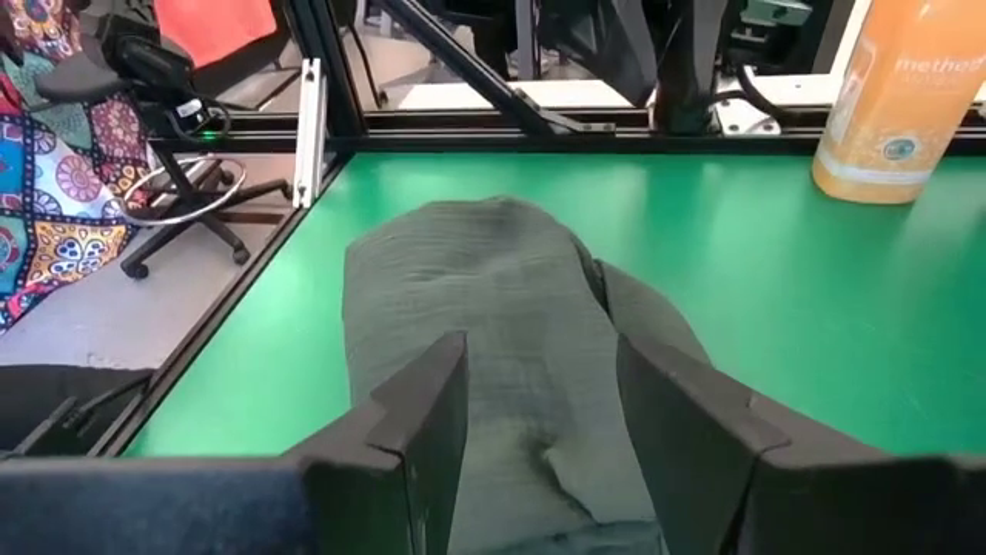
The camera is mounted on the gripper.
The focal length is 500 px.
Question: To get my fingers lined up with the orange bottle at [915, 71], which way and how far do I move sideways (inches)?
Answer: 10.9 in right.

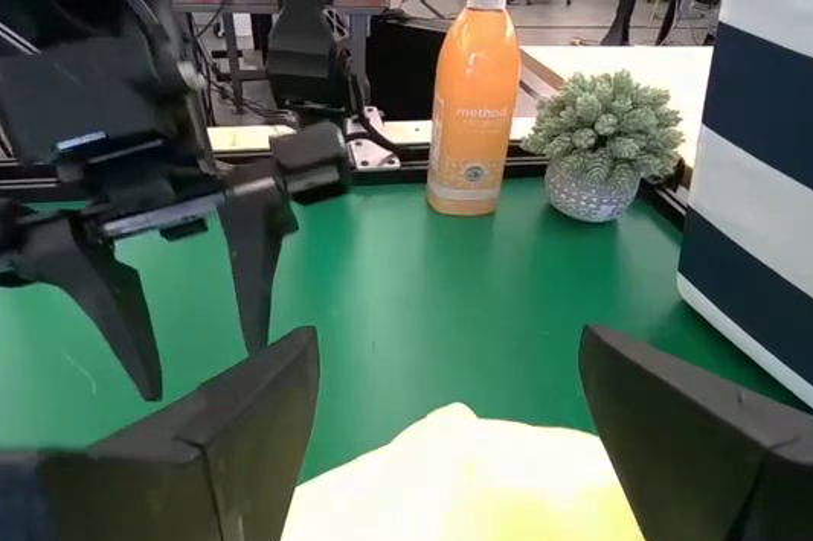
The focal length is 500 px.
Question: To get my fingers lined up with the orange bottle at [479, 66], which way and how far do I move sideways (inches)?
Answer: 2.3 in right.

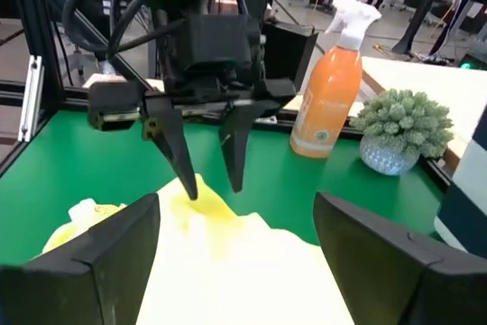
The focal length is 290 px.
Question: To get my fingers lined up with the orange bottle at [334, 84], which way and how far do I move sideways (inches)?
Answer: 7.4 in right.

